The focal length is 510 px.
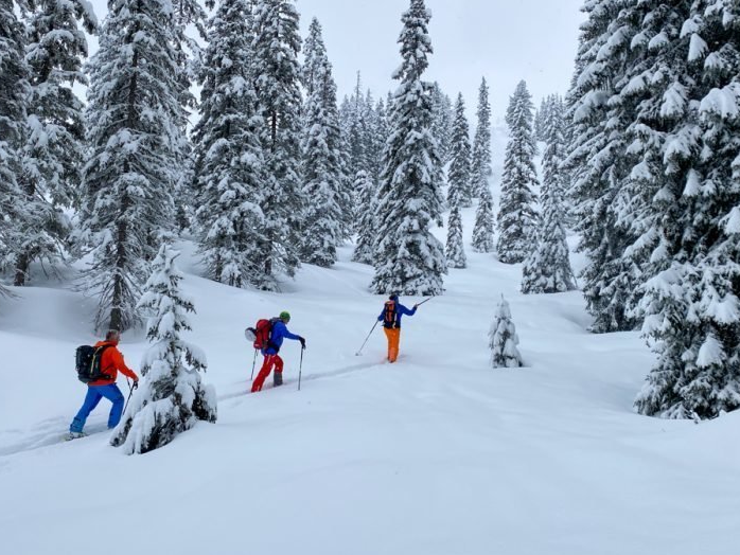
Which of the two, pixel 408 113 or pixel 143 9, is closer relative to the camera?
pixel 143 9

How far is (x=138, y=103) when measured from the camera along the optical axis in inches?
642

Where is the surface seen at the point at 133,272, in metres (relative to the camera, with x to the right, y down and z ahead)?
(-7.99, -0.16, 16.40)

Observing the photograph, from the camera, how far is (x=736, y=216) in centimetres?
901

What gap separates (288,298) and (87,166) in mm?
10562

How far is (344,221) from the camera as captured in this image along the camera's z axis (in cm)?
5692

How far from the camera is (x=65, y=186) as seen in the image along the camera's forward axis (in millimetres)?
17094

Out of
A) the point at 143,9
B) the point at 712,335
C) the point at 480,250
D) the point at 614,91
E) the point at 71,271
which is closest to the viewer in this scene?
the point at 712,335

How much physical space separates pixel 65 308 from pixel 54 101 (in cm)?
747

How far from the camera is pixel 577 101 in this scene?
18412mm

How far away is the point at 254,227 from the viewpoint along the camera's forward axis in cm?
2474

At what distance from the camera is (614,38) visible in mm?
11438

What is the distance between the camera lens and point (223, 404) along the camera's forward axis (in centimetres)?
962

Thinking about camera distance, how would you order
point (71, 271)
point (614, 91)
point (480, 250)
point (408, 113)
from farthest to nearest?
point (480, 250)
point (408, 113)
point (71, 271)
point (614, 91)

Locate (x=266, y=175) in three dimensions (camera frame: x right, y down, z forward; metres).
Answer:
(-5.69, -5.60, 27.11)

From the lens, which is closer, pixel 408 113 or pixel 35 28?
pixel 35 28

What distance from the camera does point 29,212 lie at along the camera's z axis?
15.2 m

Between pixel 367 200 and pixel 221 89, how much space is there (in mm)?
34365

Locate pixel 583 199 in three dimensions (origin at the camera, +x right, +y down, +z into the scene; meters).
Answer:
(9.95, -3.68, 24.55)

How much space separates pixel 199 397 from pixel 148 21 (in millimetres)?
14065

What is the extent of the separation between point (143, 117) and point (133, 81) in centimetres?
131

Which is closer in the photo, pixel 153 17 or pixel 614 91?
pixel 614 91

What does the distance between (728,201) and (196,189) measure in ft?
76.2
